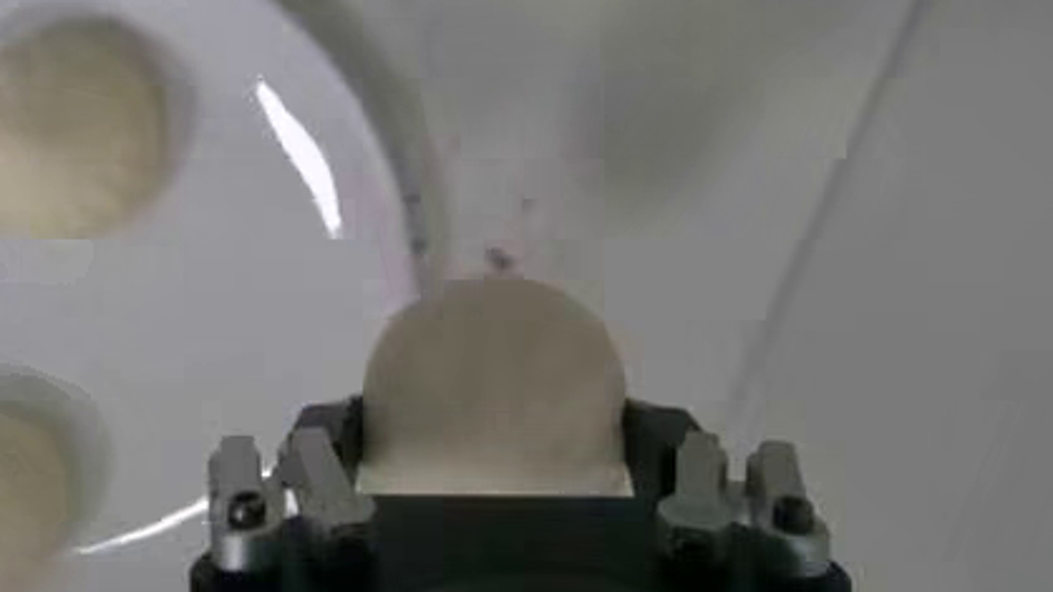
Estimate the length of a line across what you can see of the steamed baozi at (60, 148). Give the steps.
Actual size ≈ 8.4 cm
Opposite edges: (42, 25), (73, 237)
Apparent size = √((73 - 42)² + (237 - 25)²) = 214 px
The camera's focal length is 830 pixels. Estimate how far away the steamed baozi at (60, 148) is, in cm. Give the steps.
Distance = focal length × actual size / apparent size = 830 × 8.4 / 214 = 32.6 cm
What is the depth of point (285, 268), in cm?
36.8
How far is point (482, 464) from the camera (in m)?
0.214
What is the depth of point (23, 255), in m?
0.345
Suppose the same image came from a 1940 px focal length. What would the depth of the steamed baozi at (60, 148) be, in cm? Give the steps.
Distance = focal length × actual size / apparent size = 1940 × 8.4 / 214 = 76.1 cm
